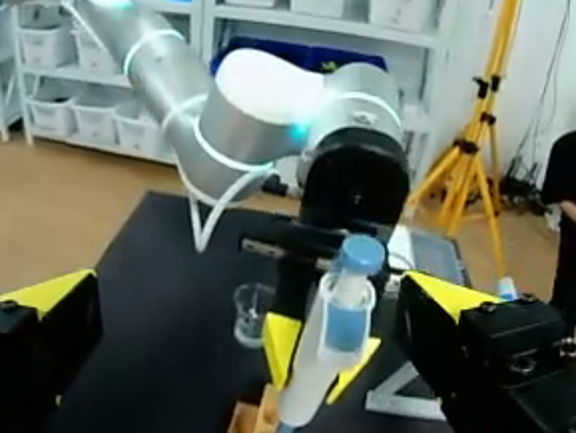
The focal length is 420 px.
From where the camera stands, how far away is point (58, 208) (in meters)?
1.92

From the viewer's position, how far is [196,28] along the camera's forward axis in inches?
69.60

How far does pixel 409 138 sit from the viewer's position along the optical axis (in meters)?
2.43

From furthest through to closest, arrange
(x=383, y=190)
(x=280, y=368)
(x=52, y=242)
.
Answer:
1. (x=52, y=242)
2. (x=383, y=190)
3. (x=280, y=368)

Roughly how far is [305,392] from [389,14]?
1.77m

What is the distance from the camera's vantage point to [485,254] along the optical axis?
2031mm

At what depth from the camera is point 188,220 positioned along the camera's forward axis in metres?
0.84

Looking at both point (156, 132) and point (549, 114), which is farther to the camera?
point (549, 114)

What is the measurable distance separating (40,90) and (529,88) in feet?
9.98

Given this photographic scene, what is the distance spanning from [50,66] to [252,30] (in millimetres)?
1199

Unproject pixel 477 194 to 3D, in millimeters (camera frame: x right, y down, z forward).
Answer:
(1127, -87, 2333)

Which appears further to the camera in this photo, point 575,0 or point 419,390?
point 575,0

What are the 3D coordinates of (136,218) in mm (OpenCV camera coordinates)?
(-304, 11, 817)

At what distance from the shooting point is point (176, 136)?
46.4 centimetres

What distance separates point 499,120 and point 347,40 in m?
1.08

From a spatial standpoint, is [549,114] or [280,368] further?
[549,114]

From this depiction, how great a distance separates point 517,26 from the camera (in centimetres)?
200.7

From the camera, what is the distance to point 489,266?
1961mm

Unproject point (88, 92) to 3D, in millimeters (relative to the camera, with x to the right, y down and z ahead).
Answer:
(-1177, -695, 2204)

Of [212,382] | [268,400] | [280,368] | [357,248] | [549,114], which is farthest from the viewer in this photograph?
[549,114]

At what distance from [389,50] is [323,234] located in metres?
2.26

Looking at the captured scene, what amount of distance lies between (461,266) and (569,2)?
2171mm

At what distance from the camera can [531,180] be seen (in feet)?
8.28
